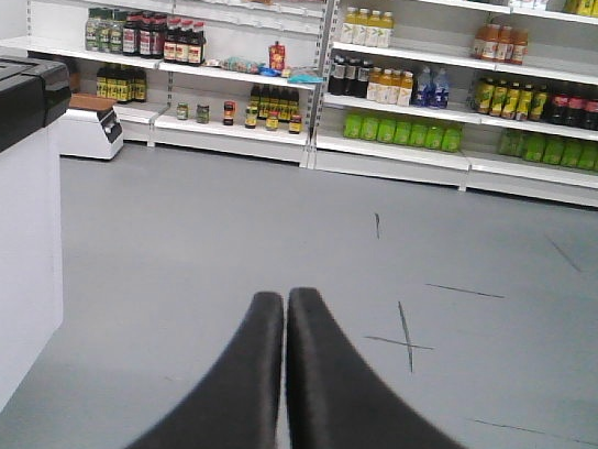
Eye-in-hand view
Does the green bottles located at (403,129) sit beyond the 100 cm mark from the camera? yes
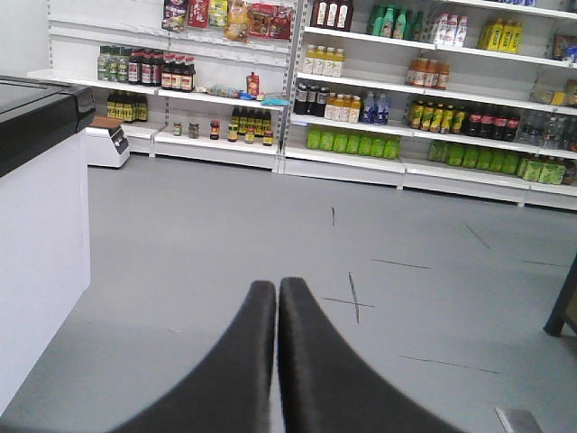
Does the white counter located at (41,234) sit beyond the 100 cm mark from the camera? no
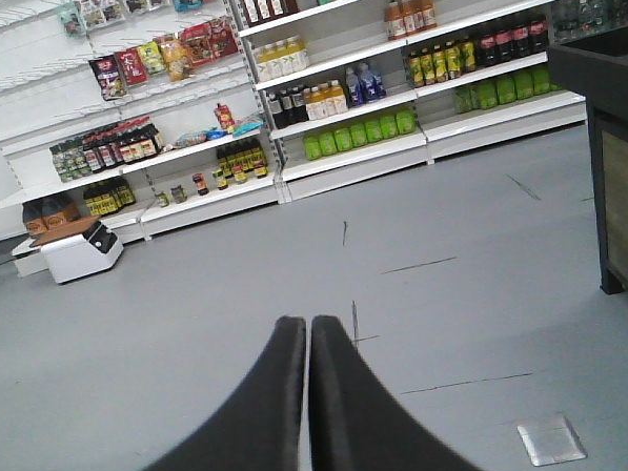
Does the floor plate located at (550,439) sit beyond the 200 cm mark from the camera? no
